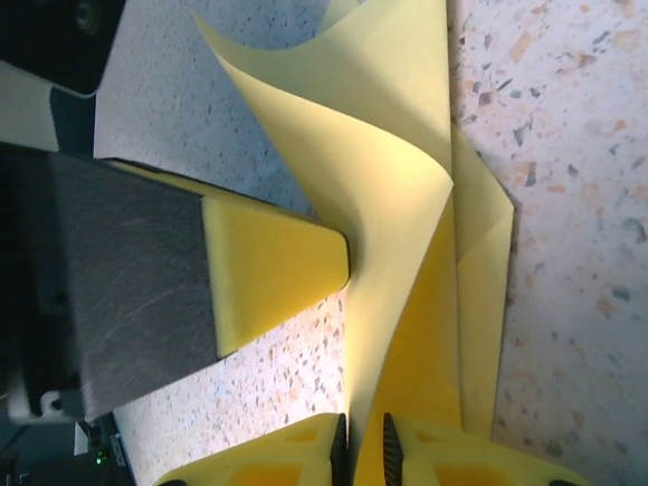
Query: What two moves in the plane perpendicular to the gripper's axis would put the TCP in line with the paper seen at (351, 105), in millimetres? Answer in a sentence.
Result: The gripper should go 4 mm left and 60 mm up.
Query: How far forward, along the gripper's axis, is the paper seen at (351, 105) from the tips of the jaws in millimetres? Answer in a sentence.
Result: The paper seen at (351, 105) is 61 mm ahead.
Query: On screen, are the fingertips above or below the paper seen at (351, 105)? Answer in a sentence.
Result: The fingertips appear below the paper seen at (351, 105) in the photo.
